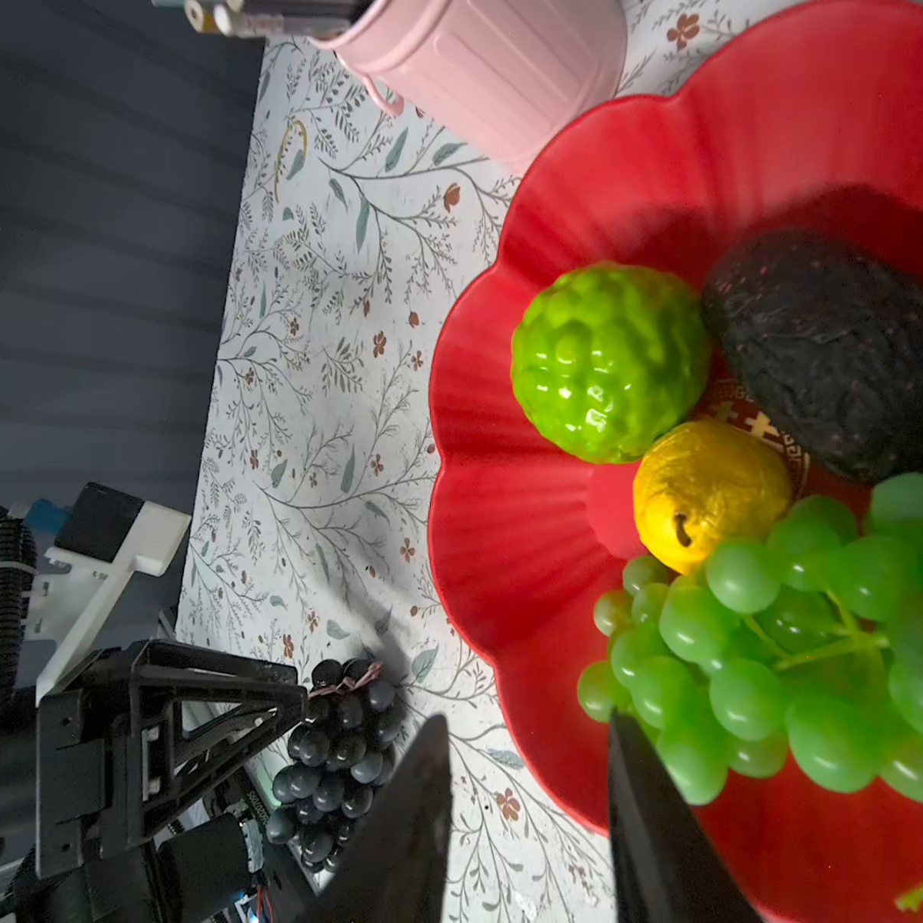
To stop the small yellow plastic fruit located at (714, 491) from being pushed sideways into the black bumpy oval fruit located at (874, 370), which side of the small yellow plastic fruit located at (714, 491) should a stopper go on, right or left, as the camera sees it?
Right.
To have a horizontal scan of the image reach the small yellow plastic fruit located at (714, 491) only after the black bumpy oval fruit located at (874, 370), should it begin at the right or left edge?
Right.
